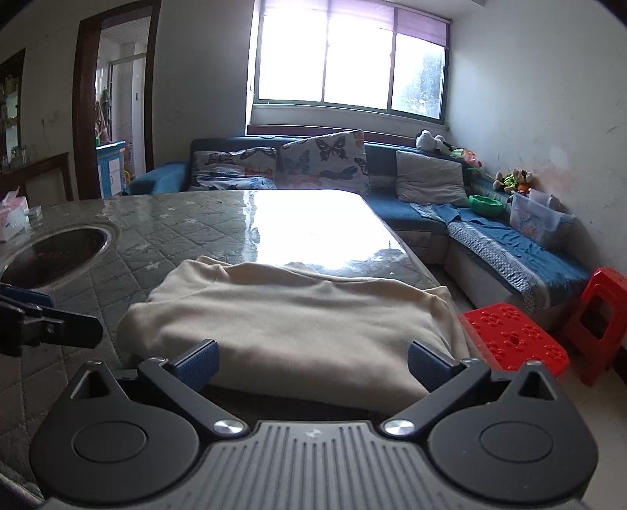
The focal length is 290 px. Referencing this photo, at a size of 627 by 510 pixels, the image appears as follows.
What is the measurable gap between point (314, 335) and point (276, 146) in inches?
78.64

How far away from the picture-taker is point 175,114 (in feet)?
5.95

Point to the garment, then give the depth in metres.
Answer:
(298, 318), 0.224 metres

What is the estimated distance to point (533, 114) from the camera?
1.45 metres

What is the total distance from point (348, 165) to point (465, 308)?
4.038 feet

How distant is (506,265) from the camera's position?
1.16 meters

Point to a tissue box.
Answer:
[12,216]

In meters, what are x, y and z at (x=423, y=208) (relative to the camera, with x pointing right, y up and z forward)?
(0.741, 0.436, 1.827)

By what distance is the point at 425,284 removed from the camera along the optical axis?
0.33m

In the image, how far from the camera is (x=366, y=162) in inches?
80.96

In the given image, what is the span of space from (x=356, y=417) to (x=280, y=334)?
0.08 metres

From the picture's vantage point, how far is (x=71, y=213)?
0.51m

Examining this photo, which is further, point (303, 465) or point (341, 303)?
point (341, 303)

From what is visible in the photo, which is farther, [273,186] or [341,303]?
[273,186]

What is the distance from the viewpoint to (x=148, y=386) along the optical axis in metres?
0.07

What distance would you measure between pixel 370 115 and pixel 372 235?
2.63 m

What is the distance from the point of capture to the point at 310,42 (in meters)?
2.21

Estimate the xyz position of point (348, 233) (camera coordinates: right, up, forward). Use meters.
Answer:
(0.055, 0.064, 0.456)

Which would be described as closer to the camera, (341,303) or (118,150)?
(341,303)
